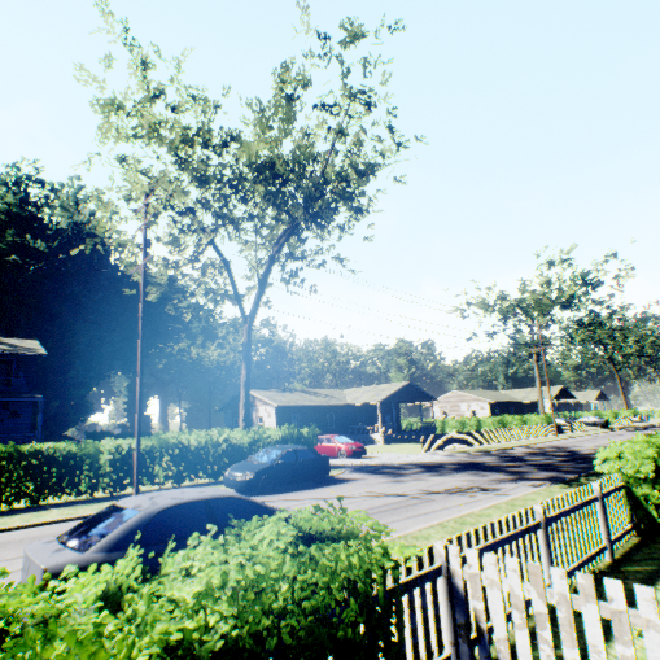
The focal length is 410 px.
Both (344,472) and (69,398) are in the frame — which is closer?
(344,472)

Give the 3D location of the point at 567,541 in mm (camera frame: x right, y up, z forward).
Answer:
(3650, -3282, 6695)

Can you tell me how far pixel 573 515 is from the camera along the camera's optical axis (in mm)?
7048

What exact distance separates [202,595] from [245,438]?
65.4 feet

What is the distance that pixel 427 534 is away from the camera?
30.1ft

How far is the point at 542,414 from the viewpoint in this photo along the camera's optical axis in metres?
49.1

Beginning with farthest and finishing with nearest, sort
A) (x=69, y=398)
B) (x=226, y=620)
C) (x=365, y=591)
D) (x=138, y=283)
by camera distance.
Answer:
(x=138, y=283), (x=69, y=398), (x=365, y=591), (x=226, y=620)

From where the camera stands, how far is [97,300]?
53.4 m

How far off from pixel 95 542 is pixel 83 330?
55.2 m

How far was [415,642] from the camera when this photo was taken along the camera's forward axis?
397 centimetres

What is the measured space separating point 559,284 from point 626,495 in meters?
50.8

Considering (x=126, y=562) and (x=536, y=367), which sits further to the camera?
(x=536, y=367)

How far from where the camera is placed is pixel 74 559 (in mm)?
4688

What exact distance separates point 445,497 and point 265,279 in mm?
15907

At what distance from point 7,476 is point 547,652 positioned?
17.2 m

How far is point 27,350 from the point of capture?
30429mm

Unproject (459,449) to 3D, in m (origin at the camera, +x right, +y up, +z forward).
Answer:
(9.72, -9.08, 32.29)

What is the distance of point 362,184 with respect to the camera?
29.6m

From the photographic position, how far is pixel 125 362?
60172mm

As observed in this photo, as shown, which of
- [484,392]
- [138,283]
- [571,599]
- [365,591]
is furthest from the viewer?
[484,392]

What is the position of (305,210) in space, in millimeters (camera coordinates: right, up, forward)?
(-1520, 6921, 24092)

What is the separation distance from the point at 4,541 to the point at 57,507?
13.6 ft

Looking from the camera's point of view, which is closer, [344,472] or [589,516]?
[589,516]
